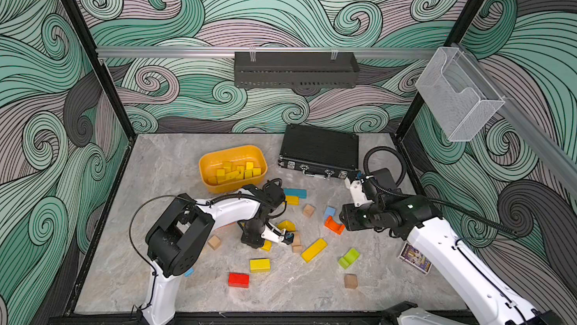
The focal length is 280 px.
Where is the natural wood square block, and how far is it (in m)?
(308, 210), 0.973 m
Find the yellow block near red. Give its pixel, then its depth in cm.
(255, 265), 84.8 cm
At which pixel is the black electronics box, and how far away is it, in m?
(300, 144), 1.153 m
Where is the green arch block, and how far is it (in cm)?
(348, 260), 86.7 cm
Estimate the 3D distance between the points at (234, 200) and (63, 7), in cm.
77.8
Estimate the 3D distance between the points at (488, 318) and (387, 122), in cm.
94.9
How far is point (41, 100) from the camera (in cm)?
75.8
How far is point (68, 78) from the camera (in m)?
0.866
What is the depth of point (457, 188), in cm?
94.7
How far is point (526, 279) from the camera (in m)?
0.707
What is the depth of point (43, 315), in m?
0.761
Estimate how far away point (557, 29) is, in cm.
63.3
